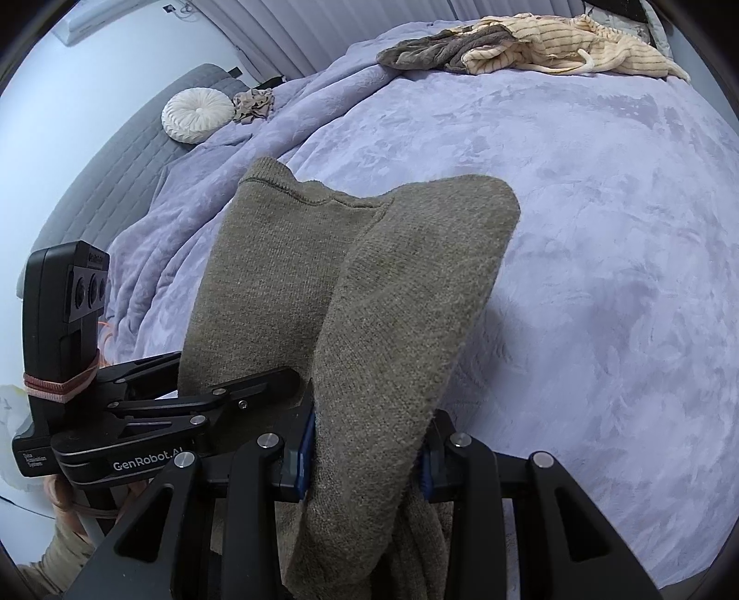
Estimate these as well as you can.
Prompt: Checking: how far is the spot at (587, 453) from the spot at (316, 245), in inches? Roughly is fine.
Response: Approx. 9 inches

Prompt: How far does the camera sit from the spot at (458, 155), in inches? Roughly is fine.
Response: Approx. 12 inches

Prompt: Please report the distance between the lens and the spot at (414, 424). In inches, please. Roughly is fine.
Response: Approx. 3 inches

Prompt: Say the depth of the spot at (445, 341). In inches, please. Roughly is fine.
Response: Approx. 3 inches

